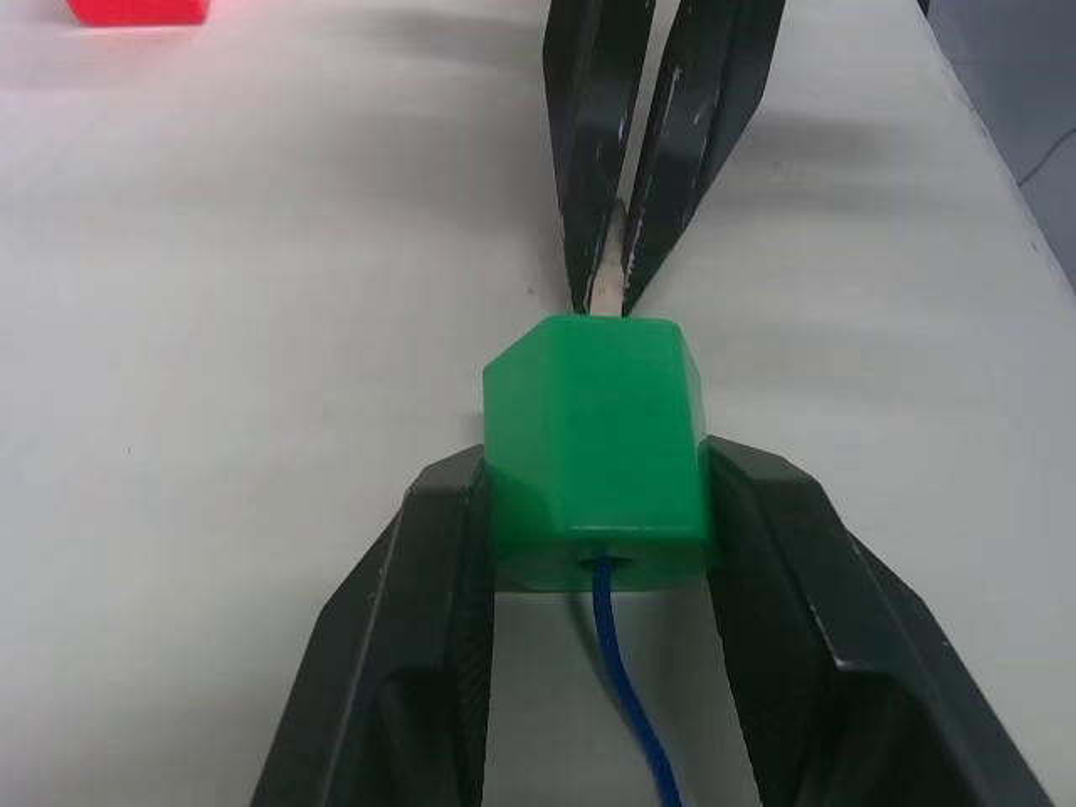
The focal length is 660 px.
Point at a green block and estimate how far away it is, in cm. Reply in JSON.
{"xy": [592, 441], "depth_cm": 7.9}
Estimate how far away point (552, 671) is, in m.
0.089
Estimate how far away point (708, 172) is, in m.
0.103
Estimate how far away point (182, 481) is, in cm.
10.1
